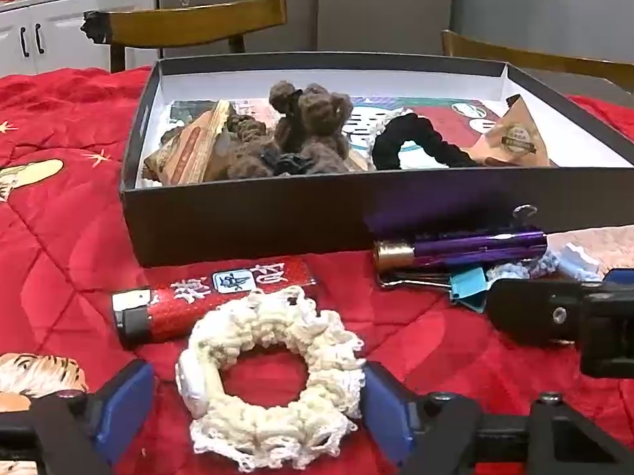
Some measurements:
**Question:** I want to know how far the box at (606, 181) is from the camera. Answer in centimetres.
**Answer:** 22.1 centimetres

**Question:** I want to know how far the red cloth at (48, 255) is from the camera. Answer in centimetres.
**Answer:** 23.4 centimetres

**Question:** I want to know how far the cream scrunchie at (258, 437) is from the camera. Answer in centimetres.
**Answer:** 13.5 centimetres

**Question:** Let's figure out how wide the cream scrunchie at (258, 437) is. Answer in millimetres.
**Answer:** 57 millimetres

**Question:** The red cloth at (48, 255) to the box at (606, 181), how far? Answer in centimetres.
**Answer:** 30.6 centimetres

